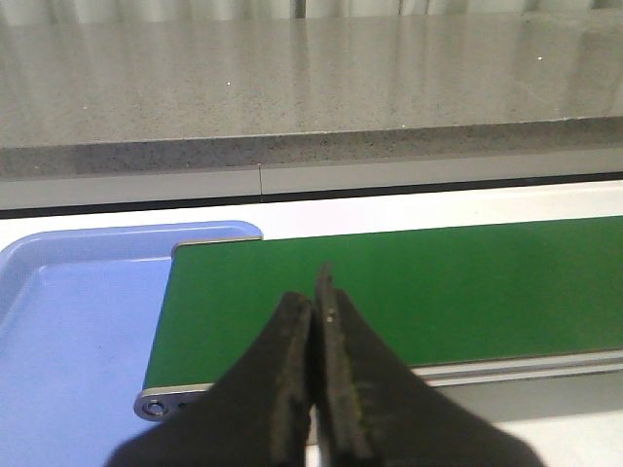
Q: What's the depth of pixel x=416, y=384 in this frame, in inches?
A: Measured from the camera, pixel x=416, y=384 is 2.9 in away.
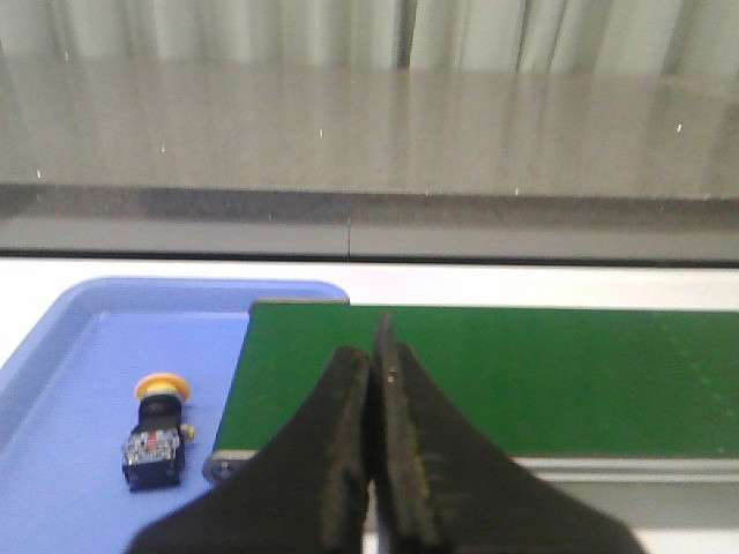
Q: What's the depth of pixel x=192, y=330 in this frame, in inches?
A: Measured from the camera, pixel x=192, y=330 is 20.6 in away.
